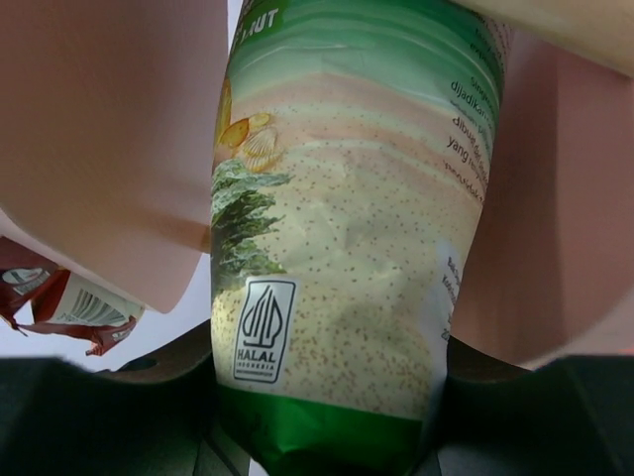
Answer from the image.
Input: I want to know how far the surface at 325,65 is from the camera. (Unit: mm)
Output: 84 mm.
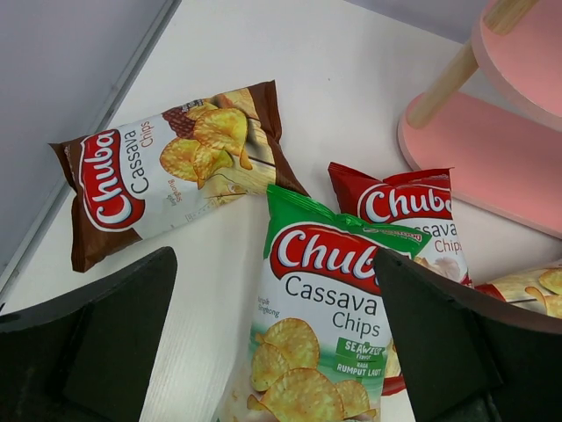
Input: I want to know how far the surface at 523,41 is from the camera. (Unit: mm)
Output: 350 mm.
